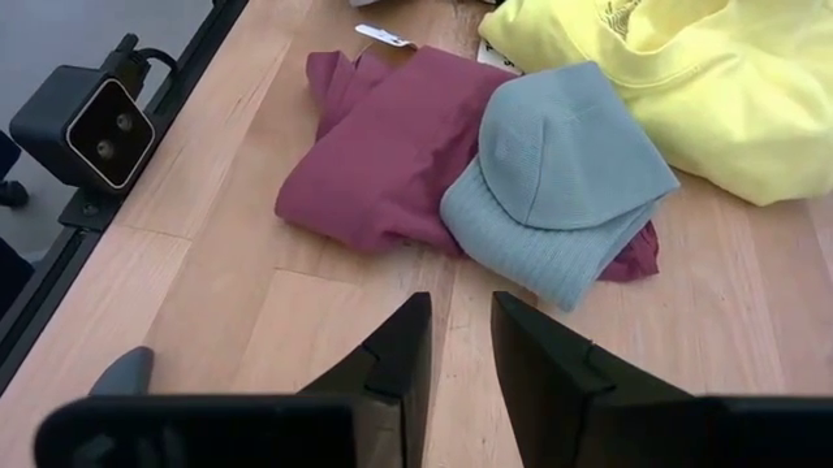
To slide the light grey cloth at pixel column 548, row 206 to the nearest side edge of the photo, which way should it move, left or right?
right
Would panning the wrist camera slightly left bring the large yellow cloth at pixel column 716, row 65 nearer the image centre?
no
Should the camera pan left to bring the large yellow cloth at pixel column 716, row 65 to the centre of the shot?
no
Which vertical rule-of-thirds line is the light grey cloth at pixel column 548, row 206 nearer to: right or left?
right
